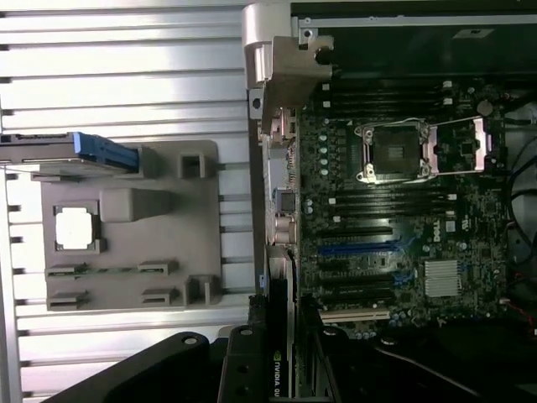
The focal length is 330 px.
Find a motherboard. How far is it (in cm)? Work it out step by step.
Location: (398, 168)
Edges: (397, 82), (399, 326)
Span in pixels = sqrt((399 - 397)^2 + (326 - 82)^2) = 244 px
True span: about 30.2 cm
Depth = focal length * true span / span in pixels = 330 * 30.2 / 244 = 40.8 cm
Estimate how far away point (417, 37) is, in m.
0.28
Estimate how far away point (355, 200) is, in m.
0.41
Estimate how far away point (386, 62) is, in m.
0.36
